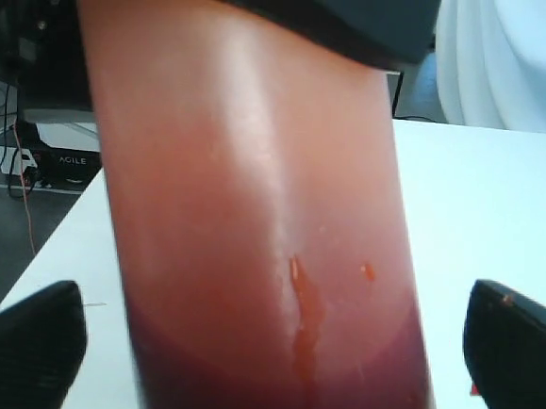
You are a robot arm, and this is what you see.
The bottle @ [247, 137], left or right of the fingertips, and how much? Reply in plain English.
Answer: Maybe 5 mm left.
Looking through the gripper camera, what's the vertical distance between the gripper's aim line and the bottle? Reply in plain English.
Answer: Just 57 mm up.
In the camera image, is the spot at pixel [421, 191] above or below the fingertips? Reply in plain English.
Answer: In the camera image, the spot at pixel [421, 191] is above the fingertips.
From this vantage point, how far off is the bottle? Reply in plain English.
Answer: About 79 mm from the camera.
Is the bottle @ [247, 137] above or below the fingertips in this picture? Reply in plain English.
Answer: The bottle @ [247, 137] appears above the fingertips in the picture.
